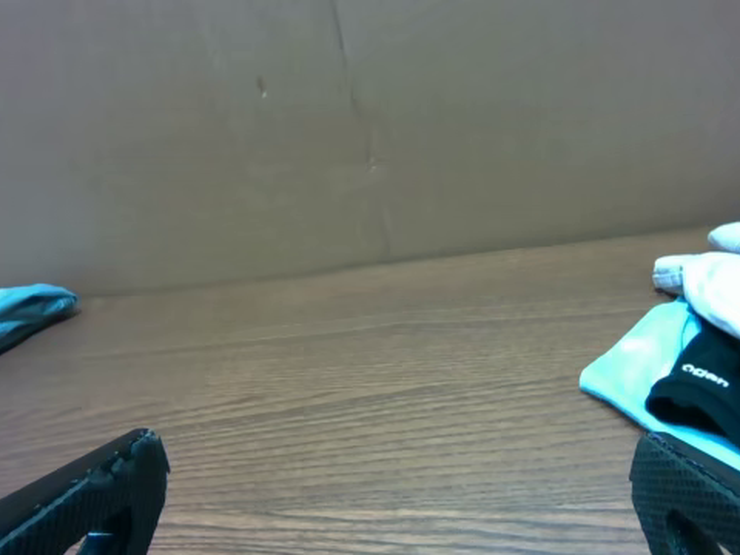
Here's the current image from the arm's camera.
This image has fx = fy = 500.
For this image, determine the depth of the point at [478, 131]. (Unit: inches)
Approximately 21.8 inches.

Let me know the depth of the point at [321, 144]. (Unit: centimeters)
Roughly 58.7 centimeters.

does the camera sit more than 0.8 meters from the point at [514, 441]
no

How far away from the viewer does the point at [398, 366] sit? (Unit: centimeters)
Its depth is about 44.5 centimeters.

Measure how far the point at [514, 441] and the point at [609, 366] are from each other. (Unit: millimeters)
About 104 millimeters apart.

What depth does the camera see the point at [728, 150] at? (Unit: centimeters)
Its depth is about 52.6 centimeters.

